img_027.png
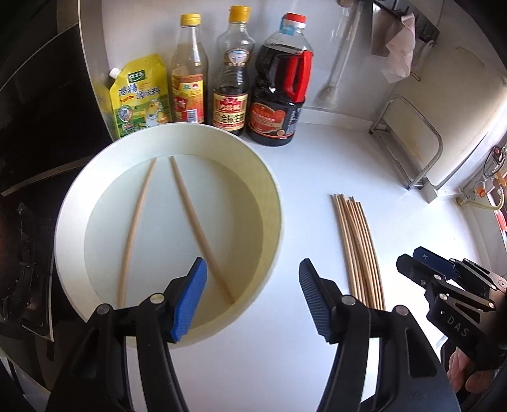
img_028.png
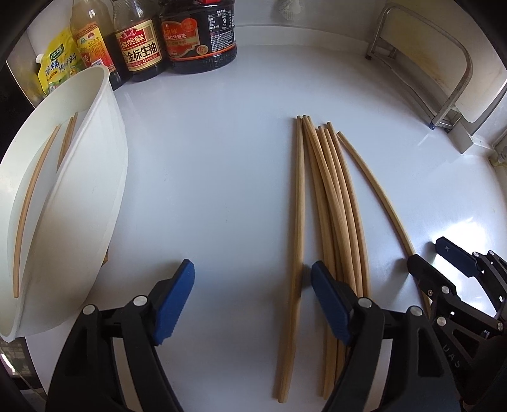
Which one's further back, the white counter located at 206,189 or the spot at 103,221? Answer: white counter located at 206,189
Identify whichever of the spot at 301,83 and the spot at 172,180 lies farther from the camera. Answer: spot at 301,83
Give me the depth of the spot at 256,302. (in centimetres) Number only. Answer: 11.4
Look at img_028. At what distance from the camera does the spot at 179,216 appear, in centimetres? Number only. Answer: 13.3
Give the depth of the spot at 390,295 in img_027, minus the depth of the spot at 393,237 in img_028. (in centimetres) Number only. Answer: 11.0
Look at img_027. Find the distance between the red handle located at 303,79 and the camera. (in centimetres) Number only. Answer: 24.4
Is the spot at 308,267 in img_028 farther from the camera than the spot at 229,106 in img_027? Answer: No
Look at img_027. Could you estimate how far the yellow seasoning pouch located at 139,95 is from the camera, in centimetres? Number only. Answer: 28.2
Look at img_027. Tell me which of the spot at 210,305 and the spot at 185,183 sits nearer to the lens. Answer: spot at 210,305
